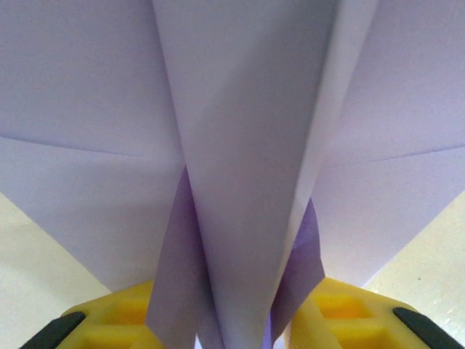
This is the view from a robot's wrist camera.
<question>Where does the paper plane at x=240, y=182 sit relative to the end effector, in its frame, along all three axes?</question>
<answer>Move 0.0 cm right, 4.5 cm up and 1.7 cm back.</answer>
